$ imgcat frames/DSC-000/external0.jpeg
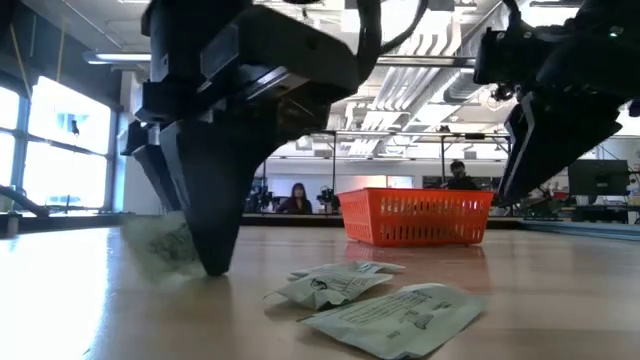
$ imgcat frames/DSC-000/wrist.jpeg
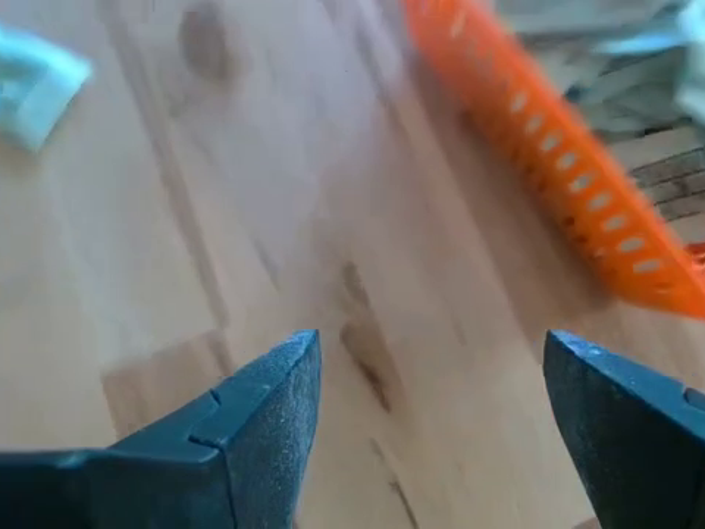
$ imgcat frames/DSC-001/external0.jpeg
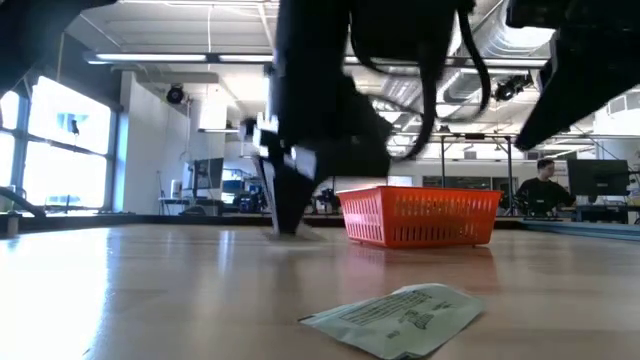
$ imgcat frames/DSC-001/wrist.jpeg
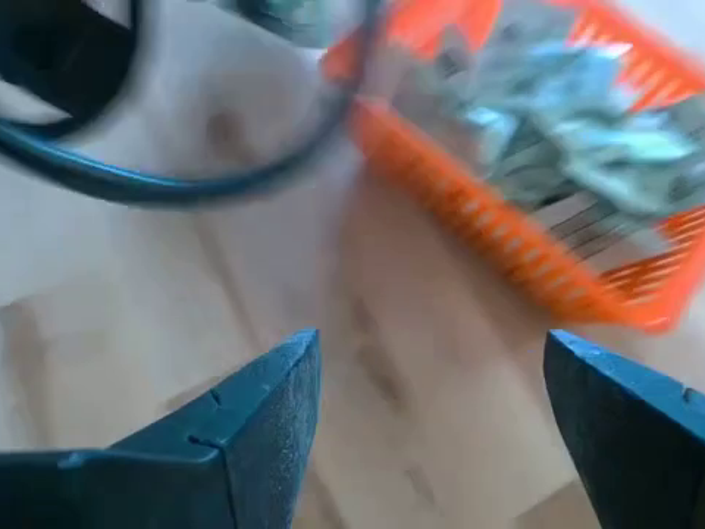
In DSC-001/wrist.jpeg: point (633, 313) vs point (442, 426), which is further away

point (442, 426)

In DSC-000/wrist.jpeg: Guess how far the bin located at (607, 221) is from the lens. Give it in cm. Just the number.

12.4

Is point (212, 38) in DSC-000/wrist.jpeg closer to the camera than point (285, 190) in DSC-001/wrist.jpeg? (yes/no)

Yes.

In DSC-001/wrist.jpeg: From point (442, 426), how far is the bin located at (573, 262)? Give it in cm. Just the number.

8.3

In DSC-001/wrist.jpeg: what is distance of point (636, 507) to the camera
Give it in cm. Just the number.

7.0

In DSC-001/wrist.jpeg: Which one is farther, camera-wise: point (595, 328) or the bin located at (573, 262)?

point (595, 328)

